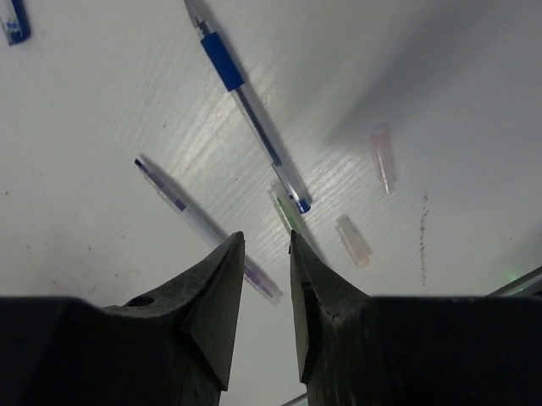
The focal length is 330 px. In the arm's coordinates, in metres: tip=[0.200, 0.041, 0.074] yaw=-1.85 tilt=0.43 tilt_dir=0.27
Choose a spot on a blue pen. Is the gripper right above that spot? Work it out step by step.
Blue pen: pixel (221, 58)
Where the gripper would land: (294, 181)
Gap right in the image ≈ -0.039 m
Gap up in the image ≈ 0.069 m
Image right, in the arm's axes = (cos(yaw), sin(yaw)) = (cos(-1.85), sin(-1.85)) = (-0.276, -0.961)
Image up, in the arm's axes = (-sin(yaw), cos(yaw)) = (0.961, -0.276)
Move = gap right * image right + gap up * image up = -0.039 * (-0.276, -0.961) + 0.069 * (0.961, -0.276) = (0.077, 0.018) m
Target = tip + move = (0.200, 0.041) + (0.077, 0.018) = (0.277, 0.059) m
Distance to move = sqrt(0.077^2 + 0.018^2) = 0.079 m
Lined up (within 0.02 m)? 0.079 >= 0.02, so no
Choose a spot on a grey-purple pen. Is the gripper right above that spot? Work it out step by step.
Grey-purple pen: pixel (163, 182)
Where the gripper would land: (294, 181)
Gap right in the image ≈ -0.091 m
Gap up in the image ≈ -0.012 m
Image right, in the arm's axes = (cos(yaw), sin(yaw)) = (cos(-1.85), sin(-1.85)) = (-0.276, -0.961)
Image up, in the arm's axes = (-sin(yaw), cos(yaw)) = (0.961, -0.276)
Move = gap right * image right + gap up * image up = -0.091 * (-0.276, -0.961) + (-0.012) * (0.961, -0.276) = (0.014, 0.091) m
Target = tip + move = (0.200, 0.041) + (0.014, 0.091) = (0.214, 0.132) m
Distance to move = sqrt(0.014^2 + 0.091^2) = 0.092 m
Lined up (within 0.02 m)? 0.092 >= 0.02, so no
